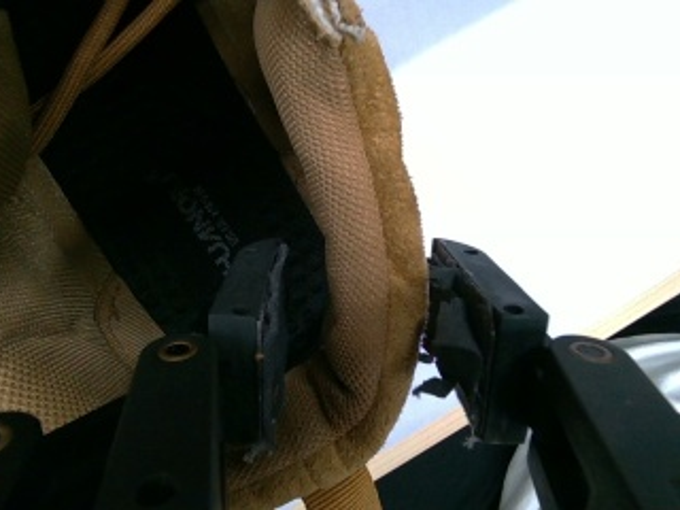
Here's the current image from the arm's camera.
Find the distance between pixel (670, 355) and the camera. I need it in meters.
0.329

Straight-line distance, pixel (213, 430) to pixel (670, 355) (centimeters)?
37.0

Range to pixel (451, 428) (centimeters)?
25.4

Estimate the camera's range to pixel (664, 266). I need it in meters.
0.253

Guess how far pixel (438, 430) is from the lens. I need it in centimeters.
25.4

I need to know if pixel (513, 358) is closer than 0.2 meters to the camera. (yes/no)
Yes.

